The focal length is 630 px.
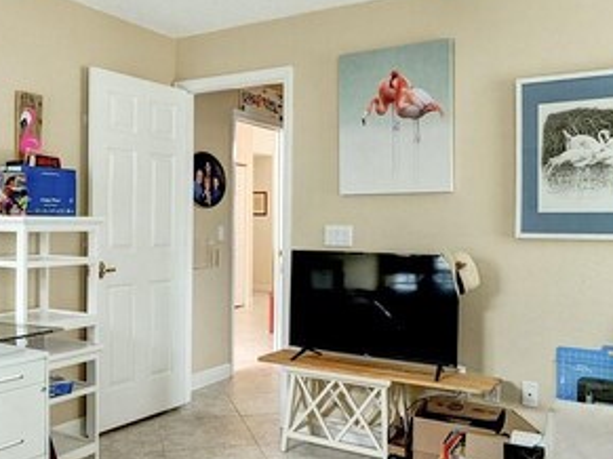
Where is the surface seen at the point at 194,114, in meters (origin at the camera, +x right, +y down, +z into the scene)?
(-0.83, -0.84, 4.55)

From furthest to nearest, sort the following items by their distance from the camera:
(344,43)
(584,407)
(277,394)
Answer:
(277,394)
(344,43)
(584,407)

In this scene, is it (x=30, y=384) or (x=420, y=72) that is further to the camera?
(x=420, y=72)

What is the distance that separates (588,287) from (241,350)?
12.1ft

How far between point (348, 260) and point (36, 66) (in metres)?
2.00

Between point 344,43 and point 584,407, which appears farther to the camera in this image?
point 344,43

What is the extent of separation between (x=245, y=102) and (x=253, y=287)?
17.1 feet

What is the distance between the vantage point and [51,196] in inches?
121

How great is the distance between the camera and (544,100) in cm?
314

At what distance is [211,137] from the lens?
479cm

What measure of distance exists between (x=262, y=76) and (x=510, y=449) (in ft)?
8.54

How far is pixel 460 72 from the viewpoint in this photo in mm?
3393

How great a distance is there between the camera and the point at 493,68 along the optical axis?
330 cm

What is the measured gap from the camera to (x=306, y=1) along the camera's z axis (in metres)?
3.62

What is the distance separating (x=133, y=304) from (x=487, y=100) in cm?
236

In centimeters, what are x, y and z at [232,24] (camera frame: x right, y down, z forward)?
(-49, -133, 404)

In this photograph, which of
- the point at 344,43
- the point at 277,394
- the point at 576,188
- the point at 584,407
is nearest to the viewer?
the point at 584,407

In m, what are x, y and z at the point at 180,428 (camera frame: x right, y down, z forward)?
(-0.78, 1.21, 3.80)

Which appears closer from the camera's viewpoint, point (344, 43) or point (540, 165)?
point (540, 165)

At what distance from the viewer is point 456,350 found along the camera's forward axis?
10.3 feet

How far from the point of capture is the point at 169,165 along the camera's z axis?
4.10m

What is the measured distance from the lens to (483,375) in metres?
3.23

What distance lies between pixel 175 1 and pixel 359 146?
4.44 ft
